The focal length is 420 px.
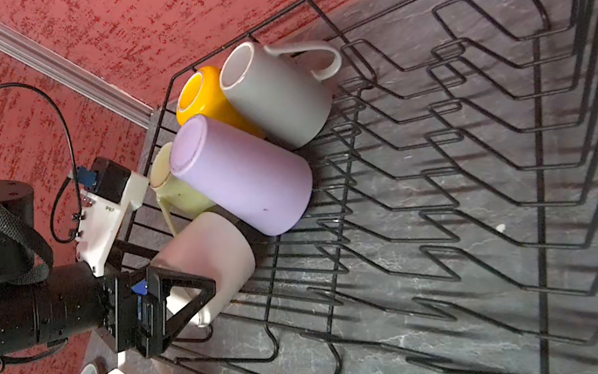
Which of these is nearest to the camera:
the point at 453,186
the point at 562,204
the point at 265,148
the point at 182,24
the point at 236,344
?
the point at 562,204

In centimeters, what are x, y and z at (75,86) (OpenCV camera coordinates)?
(-46.0, -19.5, 79.1)

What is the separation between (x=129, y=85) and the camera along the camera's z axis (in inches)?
32.87

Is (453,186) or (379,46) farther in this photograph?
(379,46)

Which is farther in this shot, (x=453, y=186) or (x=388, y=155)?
(x=388, y=155)

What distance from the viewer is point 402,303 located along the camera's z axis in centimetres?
37.2

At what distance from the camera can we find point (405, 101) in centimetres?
43.9

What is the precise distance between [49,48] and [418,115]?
0.69 m

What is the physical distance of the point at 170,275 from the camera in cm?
33.5

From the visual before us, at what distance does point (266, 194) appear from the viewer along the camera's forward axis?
16.01 inches

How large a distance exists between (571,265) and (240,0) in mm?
471

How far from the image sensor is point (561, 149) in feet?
1.12

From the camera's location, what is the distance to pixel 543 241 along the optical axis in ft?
1.07

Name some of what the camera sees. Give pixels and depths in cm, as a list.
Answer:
- yellow mug [201,97]: 46.7 cm
- white mug [207,255]: 40.1 cm

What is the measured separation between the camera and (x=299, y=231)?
46.4 cm

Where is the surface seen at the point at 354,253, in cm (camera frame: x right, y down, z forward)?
(4.4, 5.4, 39.8)

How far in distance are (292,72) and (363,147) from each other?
0.10 m

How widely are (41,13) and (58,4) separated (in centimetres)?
5.7
